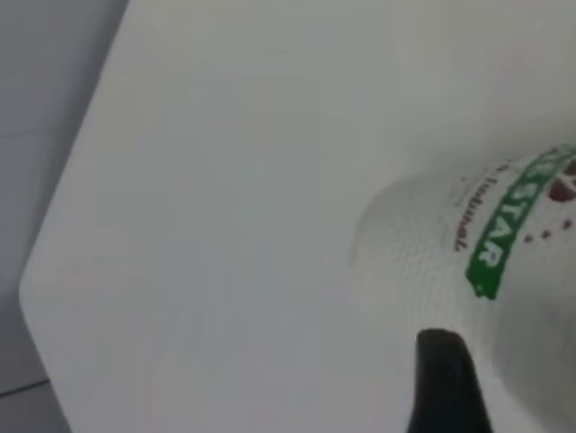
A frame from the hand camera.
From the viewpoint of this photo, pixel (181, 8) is 37.8 centimetres away.
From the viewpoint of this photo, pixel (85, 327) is 53.6 centimetres away.
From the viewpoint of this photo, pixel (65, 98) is 52.0 centimetres away.
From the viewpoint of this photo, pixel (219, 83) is 36.3 centimetres away.
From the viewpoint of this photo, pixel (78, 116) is 54.1 centimetres away.
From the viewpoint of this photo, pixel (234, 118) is 35.8 centimetres away.
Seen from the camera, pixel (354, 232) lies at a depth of 30.7 centimetres.
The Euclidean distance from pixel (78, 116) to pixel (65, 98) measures 2.3 centimetres.
